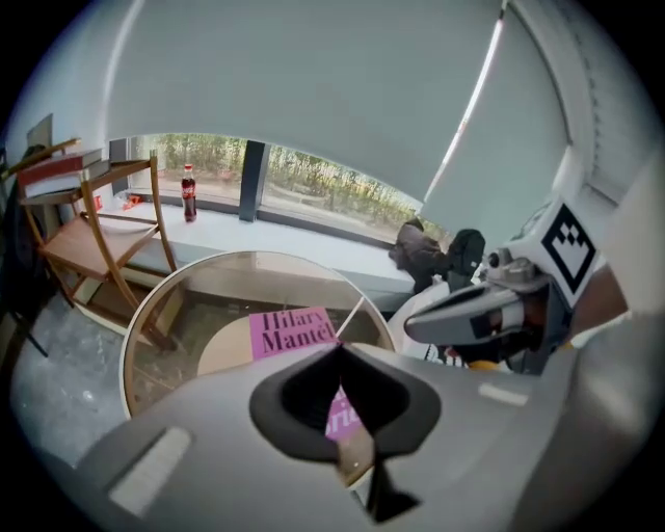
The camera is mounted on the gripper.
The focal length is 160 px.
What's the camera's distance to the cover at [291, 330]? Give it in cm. 27.9
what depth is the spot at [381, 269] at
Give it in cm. 77.9
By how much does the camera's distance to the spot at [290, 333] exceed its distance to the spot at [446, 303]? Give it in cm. 12.1
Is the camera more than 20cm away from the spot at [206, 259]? Yes
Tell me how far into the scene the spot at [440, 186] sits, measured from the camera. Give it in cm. 69.5
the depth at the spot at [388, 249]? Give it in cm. 100.0
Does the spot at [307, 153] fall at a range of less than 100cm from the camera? Yes
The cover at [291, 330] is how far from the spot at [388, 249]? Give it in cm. 87.0
